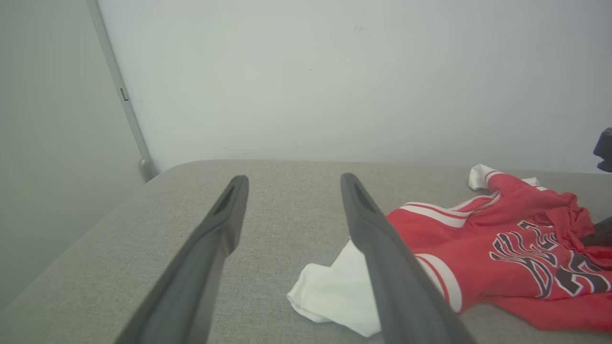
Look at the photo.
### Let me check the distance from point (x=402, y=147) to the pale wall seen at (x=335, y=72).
~10.9 inches.

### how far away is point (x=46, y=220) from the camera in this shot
~18.1 inches.

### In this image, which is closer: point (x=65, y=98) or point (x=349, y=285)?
Point (x=349, y=285).

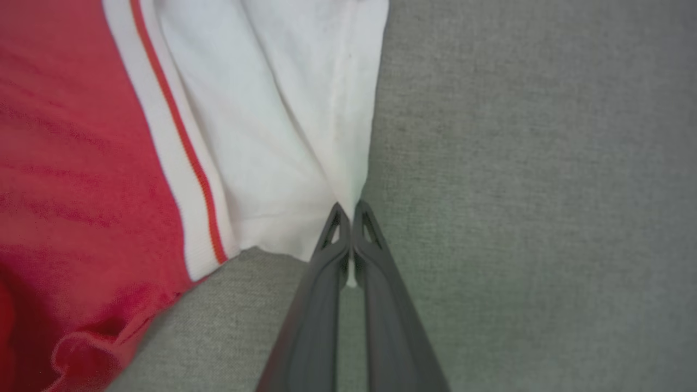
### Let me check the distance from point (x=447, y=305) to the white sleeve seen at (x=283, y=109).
~4.2 inches.

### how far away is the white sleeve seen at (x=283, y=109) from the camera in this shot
~4.0 inches.

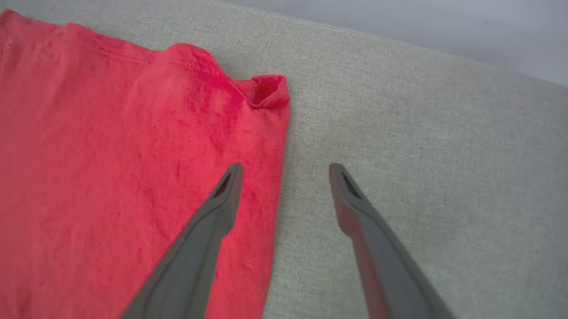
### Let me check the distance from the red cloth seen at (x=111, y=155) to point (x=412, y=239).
~9.8 inches.

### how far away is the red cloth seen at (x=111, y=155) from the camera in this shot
~6.8 inches.

